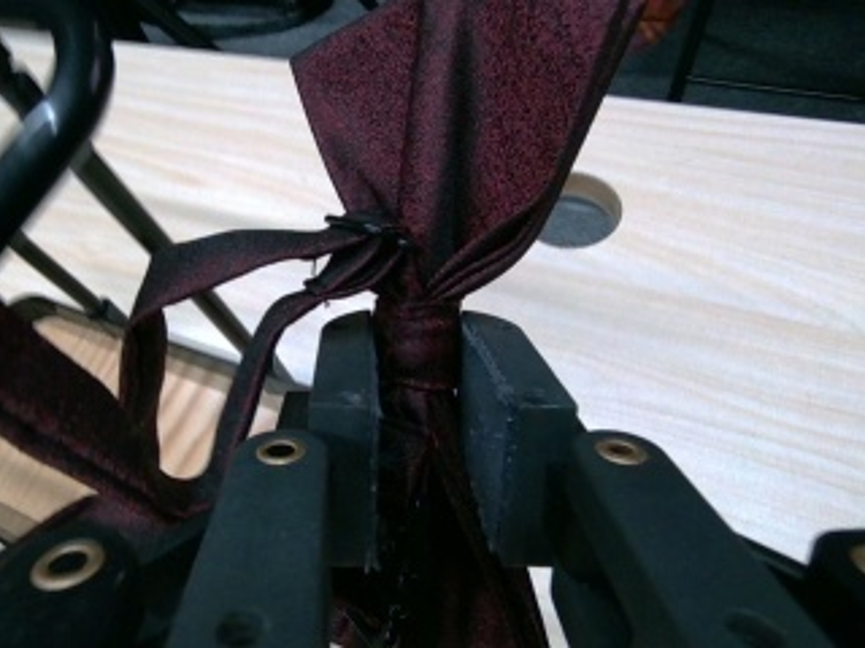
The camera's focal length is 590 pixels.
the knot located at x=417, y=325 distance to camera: 9.5 centimetres.
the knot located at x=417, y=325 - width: 1.3 centimetres.
